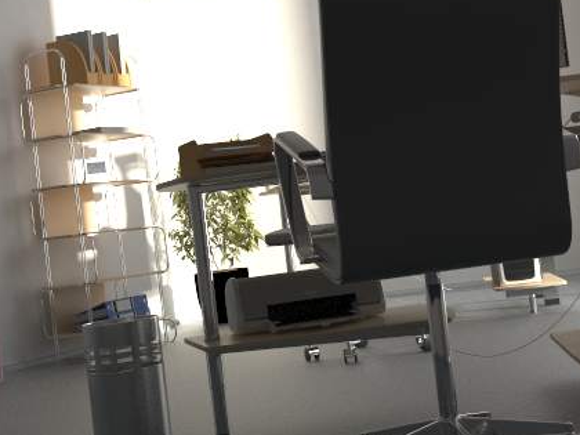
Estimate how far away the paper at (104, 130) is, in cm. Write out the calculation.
Opposite edges: (76, 130), (139, 133)
True size ~ 33.2 cm
Size in the image = sqrt((139 - 76)**2 + (133 - 130)**2) = 63 px
Focal length ~ 1220 px
Depth = focal length * true size / size in the image = 1220 * 33.2 / 63 = 642.9 cm
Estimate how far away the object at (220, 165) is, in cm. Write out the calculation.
Opposite edges: (179, 168), (274, 161)
True size ~ 28.1 cm
Size in the image = sqrt((274 - 179)**2 + (168 - 161)**2) = 95 px
Depth = focal length * true size / size in the image = 1220 * 28.1 / 95 = 360.9 cm
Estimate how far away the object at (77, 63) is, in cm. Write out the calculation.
Opposite edges: (49, 76), (102, 76)
True size ~ 27.8 cm
Size in the image = 102 - 49 = 53 px
Depth = focal length * true size / size in the image = 1220 * 27.8 / 53 = 639.9 cm
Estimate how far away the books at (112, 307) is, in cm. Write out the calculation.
Opposite edges: (74, 317), (148, 303)
True size ~ 39.4 cm
Size in the image = sqrt((148 - 74)**2 + (317 - 303)**2) = 75 px
Depth = focal length * true size / size in the image = 1220 * 39.4 / 75 = 640.9 cm
